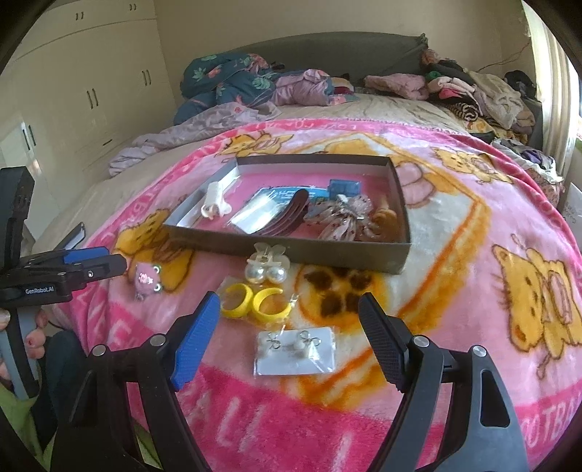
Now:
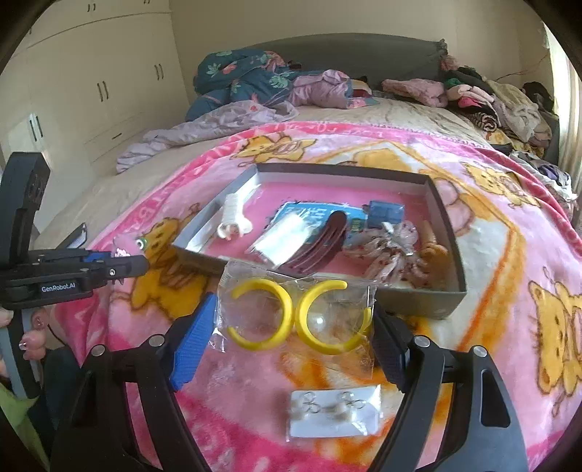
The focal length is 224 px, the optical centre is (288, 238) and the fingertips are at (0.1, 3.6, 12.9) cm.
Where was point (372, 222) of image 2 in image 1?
[332, 197]
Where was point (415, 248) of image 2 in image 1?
[368, 214]
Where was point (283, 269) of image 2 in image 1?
[253, 236]
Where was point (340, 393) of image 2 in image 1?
[298, 332]
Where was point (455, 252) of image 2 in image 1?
[405, 215]
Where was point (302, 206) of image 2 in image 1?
[274, 190]
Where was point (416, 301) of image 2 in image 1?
[367, 255]
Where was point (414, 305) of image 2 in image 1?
[364, 258]
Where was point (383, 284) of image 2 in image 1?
[335, 241]
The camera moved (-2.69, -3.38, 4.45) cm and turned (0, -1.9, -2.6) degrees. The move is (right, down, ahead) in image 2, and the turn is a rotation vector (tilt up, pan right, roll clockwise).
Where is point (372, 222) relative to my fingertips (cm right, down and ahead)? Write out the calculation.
Match in image 1: (332, 197)
Lens distortion: too large to triangulate
Depth by eye ~ 25.4 cm
Right of the camera ~ 9.9 cm
Down from the camera ~ -1.9 cm
From the fingertips = (right, down, depth) - fingertips = (9.9, -1.9, 25.4) - (0.1, 3.6, 12.9) = (9.8, -5.5, 12.5) cm
Between the fingers? no
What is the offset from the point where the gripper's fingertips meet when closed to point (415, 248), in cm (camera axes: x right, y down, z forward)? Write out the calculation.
Match in image 1: (368, 214)
Lens distortion: too large to triangulate
Depth by eye ~ 20.5 cm
Right of the camera ~ 13.1 cm
Down from the camera ~ 1.0 cm
From the fingertips = (right, down, depth) - fingertips = (13.1, 1.0, 20.5) - (0.1, 3.6, 12.9) = (13.0, -2.6, 7.6) cm
Between the fingers? no
